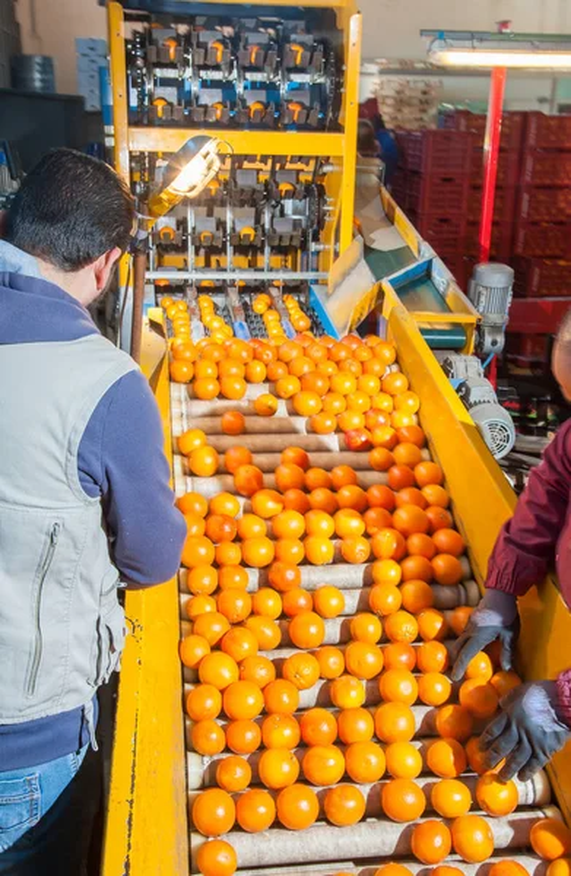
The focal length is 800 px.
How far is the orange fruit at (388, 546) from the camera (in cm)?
261.9
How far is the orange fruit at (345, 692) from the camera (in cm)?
221.7
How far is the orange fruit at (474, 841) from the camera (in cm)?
191.1
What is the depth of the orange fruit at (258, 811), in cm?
193.8
